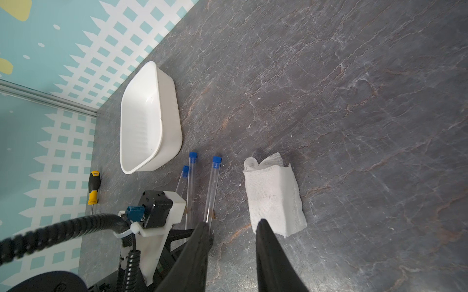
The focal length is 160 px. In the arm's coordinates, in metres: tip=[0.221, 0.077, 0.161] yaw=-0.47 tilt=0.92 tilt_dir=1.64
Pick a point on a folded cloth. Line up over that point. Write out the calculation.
Folded cloth: pixel (273, 197)
Where the gripper would land: (291, 214)
Offset right in the image ~ -0.017 m
Offset up in the image ~ 0.017 m
Image right, in the arm's axes = (cos(yaw), sin(yaw)) = (cos(-0.47), sin(-0.47)) = (0.892, -0.453)
Image up, in the arm's axes = (-sin(yaw), cos(yaw)) = (0.453, 0.892)
Move = offset right * image right + offset up * image up = -0.017 * (0.892, -0.453) + 0.017 * (0.453, 0.892) = (-0.007, 0.023) m
Goal = tip + move = (0.221, 0.077) + (-0.007, 0.023) = (0.214, 0.100) m
Distance to move = sqrt((-0.007)**2 + 0.023**2) = 0.024 m
Already lined up (within 0.02 m)? 0.024 >= 0.02, so no
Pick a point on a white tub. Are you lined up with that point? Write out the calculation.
White tub: pixel (169, 114)
Where the gripper would land: (291, 214)
Offset right in the image ~ -0.236 m
Offset up in the image ~ 0.178 m
Image right, in the arm's axes = (cos(yaw), sin(yaw)) = (cos(-0.47), sin(-0.47)) = (0.892, -0.453)
Image up, in the arm's axes = (-sin(yaw), cos(yaw)) = (0.453, 0.892)
Move = offset right * image right + offset up * image up = -0.236 * (0.892, -0.453) + 0.178 * (0.453, 0.892) = (-0.130, 0.266) m
Goal = tip + move = (0.221, 0.077) + (-0.130, 0.266) = (0.091, 0.343) m
Distance to move = sqrt((-0.130)**2 + 0.266**2) = 0.296 m
Lined up (within 0.02 m)? 0.296 >= 0.02, so no
